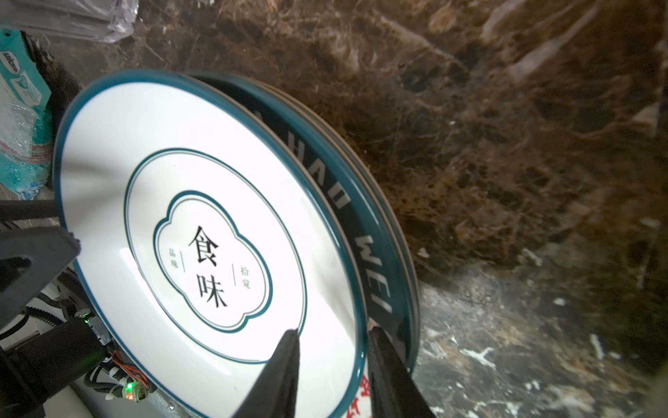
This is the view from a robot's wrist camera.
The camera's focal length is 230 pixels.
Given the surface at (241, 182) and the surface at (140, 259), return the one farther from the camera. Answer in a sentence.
I think the surface at (140, 259).

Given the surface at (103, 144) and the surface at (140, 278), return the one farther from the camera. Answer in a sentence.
I think the surface at (140, 278).

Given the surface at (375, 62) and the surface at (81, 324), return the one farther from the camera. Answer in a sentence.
I think the surface at (81, 324).

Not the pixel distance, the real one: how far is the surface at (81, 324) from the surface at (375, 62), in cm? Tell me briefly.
Around 41 centimeters, point to point.

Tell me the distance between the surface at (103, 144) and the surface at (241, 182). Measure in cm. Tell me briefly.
Approximately 8 centimeters.

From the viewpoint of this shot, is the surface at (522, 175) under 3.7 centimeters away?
no

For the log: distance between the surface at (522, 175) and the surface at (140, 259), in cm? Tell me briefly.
Approximately 22 centimeters.

